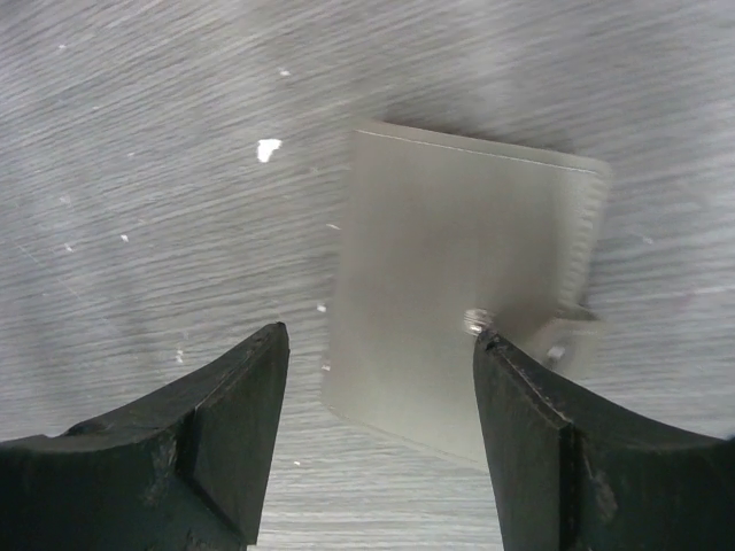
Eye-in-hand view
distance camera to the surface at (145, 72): 19 cm
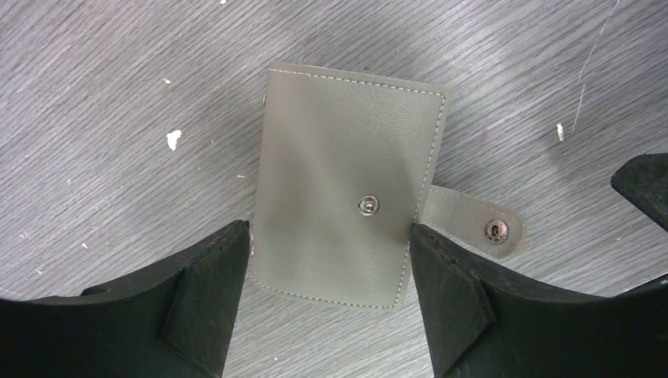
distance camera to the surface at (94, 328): 5 cm
